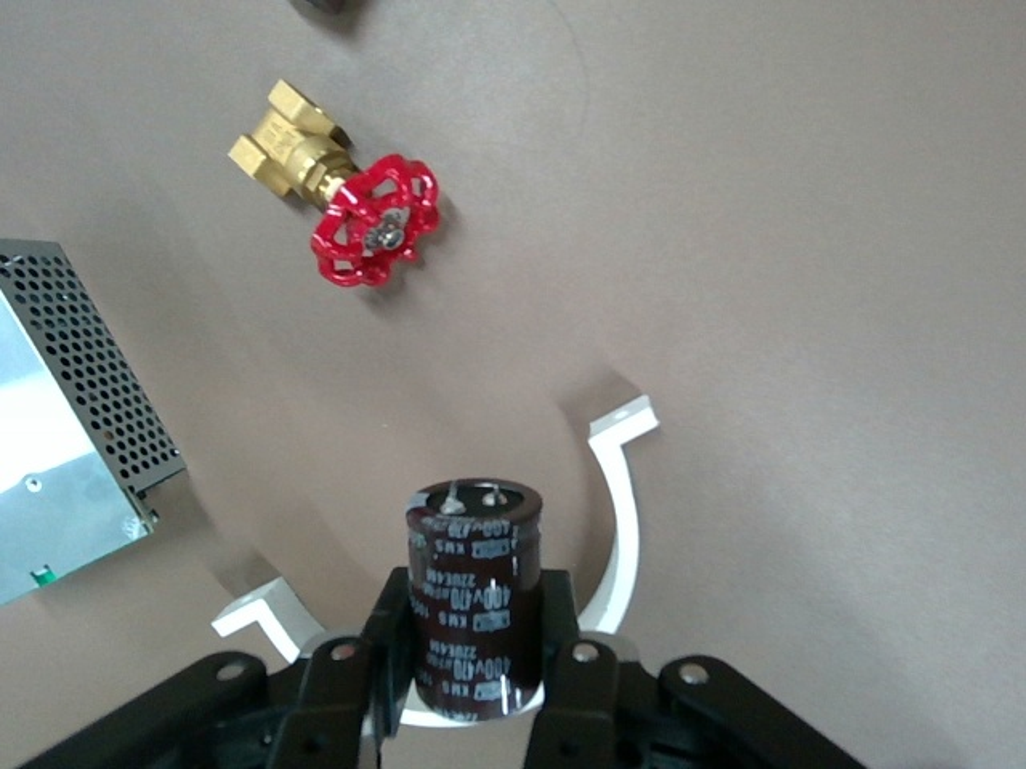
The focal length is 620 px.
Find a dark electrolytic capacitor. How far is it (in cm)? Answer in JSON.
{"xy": [470, 591], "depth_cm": 12.6}
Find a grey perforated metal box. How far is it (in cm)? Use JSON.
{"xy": [72, 433], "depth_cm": 22.8}
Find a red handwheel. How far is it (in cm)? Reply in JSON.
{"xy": [356, 201], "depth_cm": 19.6}
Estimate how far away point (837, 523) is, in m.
0.251
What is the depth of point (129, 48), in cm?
23.8
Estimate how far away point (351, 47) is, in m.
0.232
